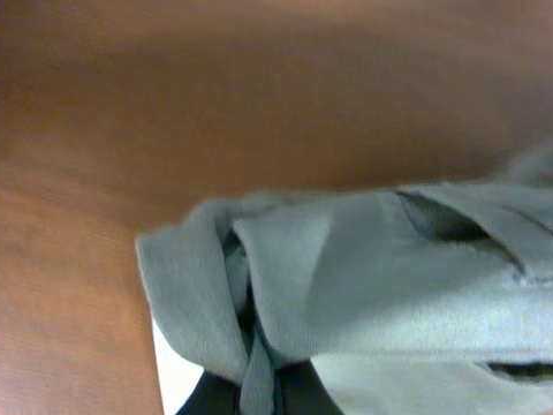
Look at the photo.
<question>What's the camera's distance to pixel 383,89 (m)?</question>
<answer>0.385m.</answer>
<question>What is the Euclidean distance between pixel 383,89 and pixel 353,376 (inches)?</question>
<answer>10.7in.</answer>
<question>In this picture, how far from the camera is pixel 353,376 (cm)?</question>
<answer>29.5cm.</answer>
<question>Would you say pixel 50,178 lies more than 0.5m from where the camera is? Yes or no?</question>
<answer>No.</answer>
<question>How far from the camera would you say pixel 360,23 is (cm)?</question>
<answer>40.5cm.</answer>
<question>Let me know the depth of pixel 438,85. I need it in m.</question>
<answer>0.396m.</answer>
